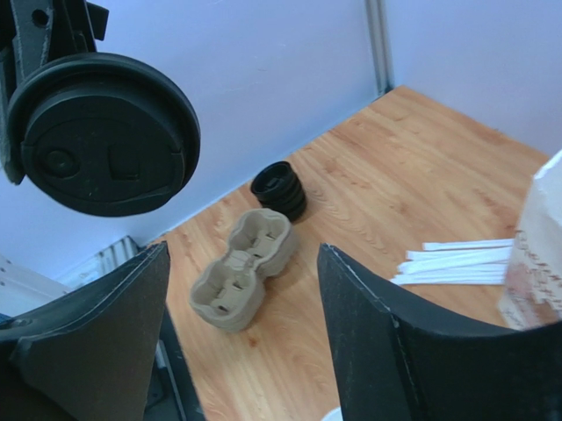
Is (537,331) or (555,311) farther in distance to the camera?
(555,311)

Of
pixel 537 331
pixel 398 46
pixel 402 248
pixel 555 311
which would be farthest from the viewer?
pixel 398 46

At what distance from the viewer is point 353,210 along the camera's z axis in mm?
730

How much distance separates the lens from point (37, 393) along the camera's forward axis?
0.184ft

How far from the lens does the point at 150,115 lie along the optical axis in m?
0.159

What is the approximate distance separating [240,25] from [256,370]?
60.9 centimetres

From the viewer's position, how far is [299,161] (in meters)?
0.858

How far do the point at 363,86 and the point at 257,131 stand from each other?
28.8 centimetres

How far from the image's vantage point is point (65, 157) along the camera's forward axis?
6.48 inches

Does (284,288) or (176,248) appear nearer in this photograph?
(284,288)

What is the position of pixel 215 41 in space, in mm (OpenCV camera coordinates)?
(-124, -317, 696)

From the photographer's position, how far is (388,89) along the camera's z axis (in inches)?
37.21

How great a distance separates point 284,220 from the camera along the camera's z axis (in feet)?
2.115

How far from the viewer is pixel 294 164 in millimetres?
858

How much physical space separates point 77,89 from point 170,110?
0.041 metres

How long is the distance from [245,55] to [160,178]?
63.0cm

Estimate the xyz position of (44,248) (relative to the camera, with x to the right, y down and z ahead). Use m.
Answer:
(-0.518, 0.084, 0.777)

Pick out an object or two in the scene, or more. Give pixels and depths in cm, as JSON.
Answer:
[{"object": "lid", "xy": [104, 135], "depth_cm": 16.1}]
